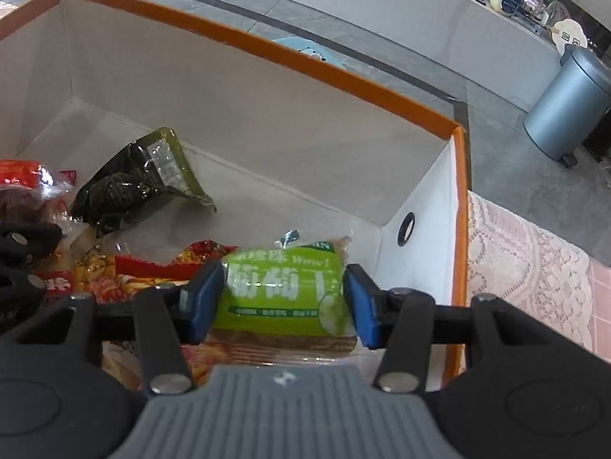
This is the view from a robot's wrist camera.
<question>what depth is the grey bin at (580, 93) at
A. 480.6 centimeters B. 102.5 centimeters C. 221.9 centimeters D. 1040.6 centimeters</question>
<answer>B. 102.5 centimeters</answer>
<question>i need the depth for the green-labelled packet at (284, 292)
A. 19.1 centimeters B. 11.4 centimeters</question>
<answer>B. 11.4 centimeters</answer>
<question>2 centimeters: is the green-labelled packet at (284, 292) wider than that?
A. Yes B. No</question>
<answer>A. Yes</answer>
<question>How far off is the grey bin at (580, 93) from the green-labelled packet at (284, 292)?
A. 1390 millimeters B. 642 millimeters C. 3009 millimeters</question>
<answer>A. 1390 millimeters</answer>
